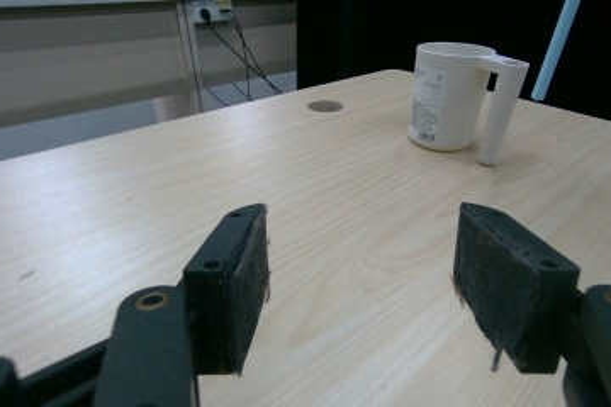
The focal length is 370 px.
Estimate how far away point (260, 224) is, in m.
0.10
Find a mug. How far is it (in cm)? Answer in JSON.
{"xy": [450, 95], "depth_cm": 35.3}
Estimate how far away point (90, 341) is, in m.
0.19
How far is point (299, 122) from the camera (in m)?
0.45
